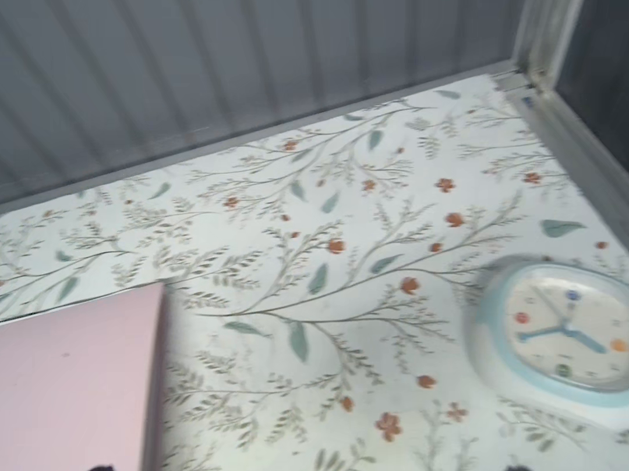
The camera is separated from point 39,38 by 39.3 centimetres.
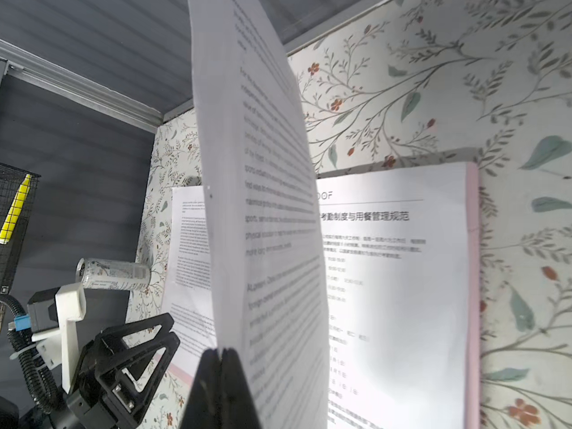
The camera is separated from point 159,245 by 64.0 centimetres.
